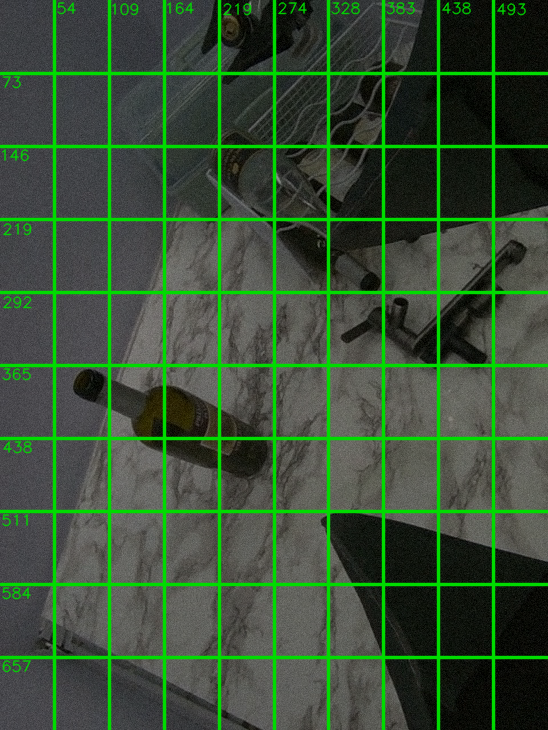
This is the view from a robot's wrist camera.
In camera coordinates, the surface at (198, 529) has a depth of 63.4 cm.
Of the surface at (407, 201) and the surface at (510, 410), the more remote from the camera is the surface at (510, 410).
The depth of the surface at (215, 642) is 55.6 cm.
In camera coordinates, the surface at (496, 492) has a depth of 47.7 cm.
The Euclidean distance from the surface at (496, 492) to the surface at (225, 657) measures 37.9 cm.
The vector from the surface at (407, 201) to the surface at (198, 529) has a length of 61.4 cm.
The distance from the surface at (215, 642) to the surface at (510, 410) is 45.8 cm.
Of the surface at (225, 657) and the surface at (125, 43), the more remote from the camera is the surface at (125, 43).
